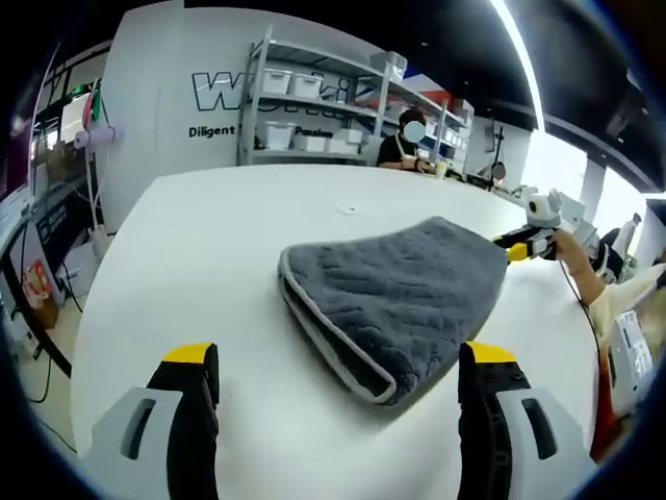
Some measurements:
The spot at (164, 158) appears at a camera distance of 1666 millimeters.
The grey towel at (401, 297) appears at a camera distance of 186 millimeters.
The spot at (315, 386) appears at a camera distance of 136 millimeters.
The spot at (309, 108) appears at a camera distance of 2427 millimeters.
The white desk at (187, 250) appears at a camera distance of 255 millimeters.
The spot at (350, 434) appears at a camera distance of 105 millimeters.
